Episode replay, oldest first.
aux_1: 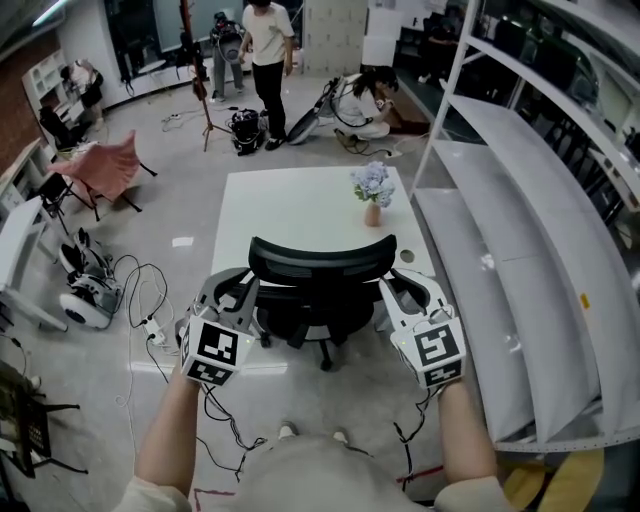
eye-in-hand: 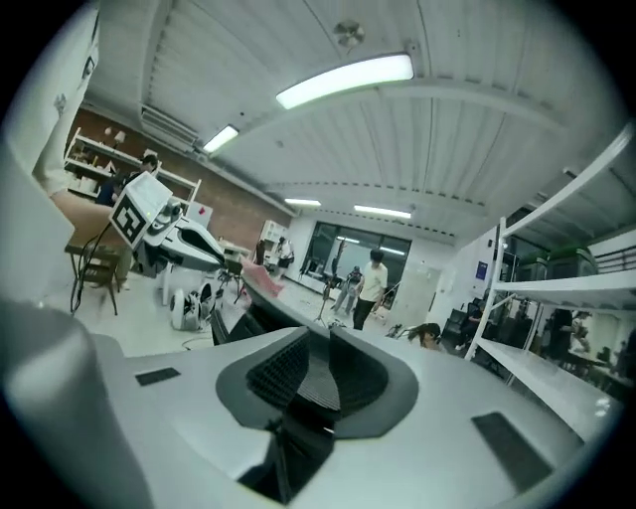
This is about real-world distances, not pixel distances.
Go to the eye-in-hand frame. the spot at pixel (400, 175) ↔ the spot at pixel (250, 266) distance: 2.74 m
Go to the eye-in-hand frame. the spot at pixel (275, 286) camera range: 2.29 m
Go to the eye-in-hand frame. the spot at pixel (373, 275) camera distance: 2.26 m
